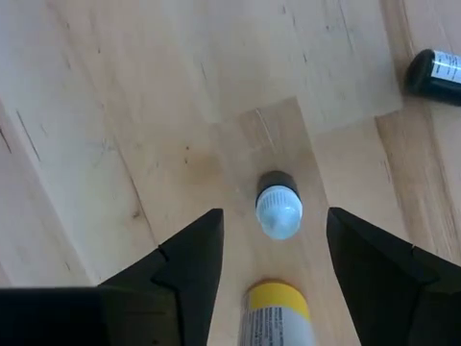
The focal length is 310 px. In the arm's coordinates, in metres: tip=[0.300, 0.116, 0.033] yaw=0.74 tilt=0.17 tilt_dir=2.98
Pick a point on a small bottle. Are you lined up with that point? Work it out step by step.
Small bottle: at (451, 80)
Where the gripper would land: (283, 223)
Error right in the picture ≈ 0.061 m
Error up in the picture ≈ 0.051 m
Picture right, in the arm's axes = (cos(yaw), sin(yaw)) = (cos(0.74), sin(0.74)) = (0.738, 0.674)
Picture up, in the arm's axes = (-sin(yaw), cos(yaw)) = (-0.674, 0.738)
Move = error right · picture right + error up · picture up = 0.061 · (0.738, 0.674) + 0.051 · (-0.674, 0.738) = (0.011, 0.079) m
New position = tip + move = (0.300, 0.116) + (0.011, 0.079) = (0.311, 0.195) m
Distance to move = √(0.011² + 0.079²) = 0.080 m
Lined up (within 0.02 m)? 0.080 ≥ 0.02, so no
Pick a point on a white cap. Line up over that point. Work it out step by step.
White cap: at (279, 203)
Where the gripper would land: (283, 223)
Error right in the picture ≈ -0.002 m
Error up in the picture ≈ 0.006 m
Picture right, in the arm's axes = (cos(yaw), sin(yaw)) = (cos(0.74), sin(0.74)) = (0.738, 0.674)
Picture up, in the arm's axes = (-sin(yaw), cos(yaw)) = (-0.674, 0.738)
Move = error right · picture right + error up · picture up = -0.002 · (0.738, 0.674) + 0.006 · (-0.674, 0.738) = (-0.006, 0.003) m
New position = tip + move = (0.300, 0.116) + (-0.006, 0.003) = (0.294, 0.119) m
Distance to move = √((-0.006)² + 0.003²) = 0.007 m
Lined up before moving (within 0.02 m)? 0.007 < 0.02, so yes
